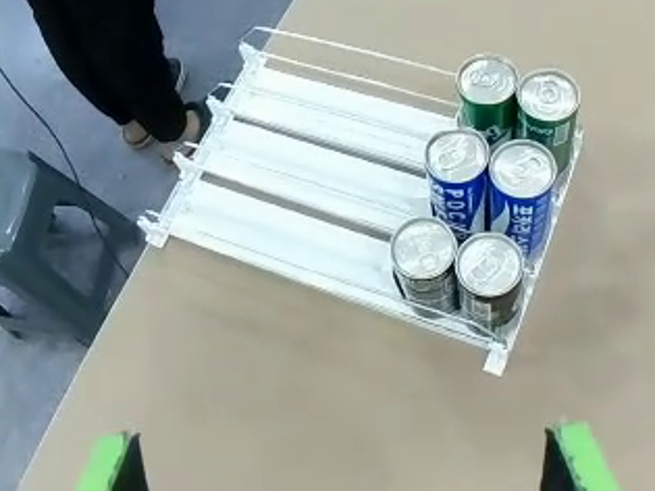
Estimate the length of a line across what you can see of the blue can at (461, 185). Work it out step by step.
Physical span: about 4.6 cm
Opposite edges: (429, 185), (487, 185)
Apparent span = 487 - 429 = 58 px
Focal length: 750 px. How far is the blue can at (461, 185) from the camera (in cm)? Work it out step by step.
Depth = focal length * physical span / apparent span = 750 * 4.6 / 58 = 59.5 cm
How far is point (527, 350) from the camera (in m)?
0.640
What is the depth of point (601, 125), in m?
0.722
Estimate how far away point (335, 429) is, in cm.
63.9
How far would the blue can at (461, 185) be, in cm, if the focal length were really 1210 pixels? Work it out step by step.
Depth = focal length * physical span / apparent span = 1210 * 4.6 / 58 = 96.0 cm
